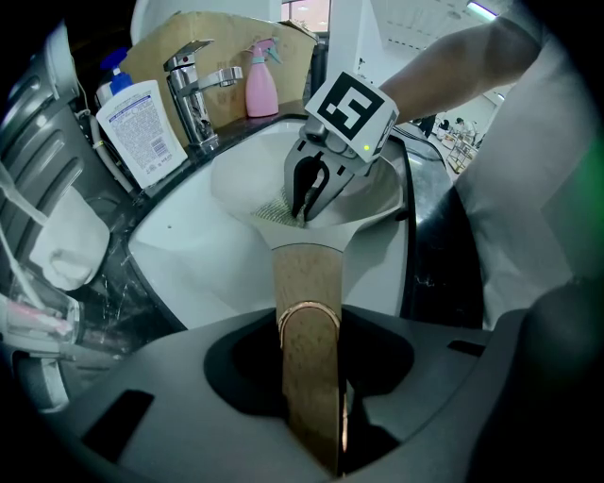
The surface at <239, 256> and the surface at <207, 240> sit about 60 millimetres from each other.
The picture puts the surface at <236, 156> at a depth of 229 millimetres.
The surface at <176, 240> sits 176 millimetres from the camera.
The surface at <236, 156> and the surface at <309, 220> sit about 182 millimetres from each other.
The z-distance from the camera to the surface at <207, 240> is 178 millimetres.
The depth of the surface at <239, 256> is 167 millimetres.
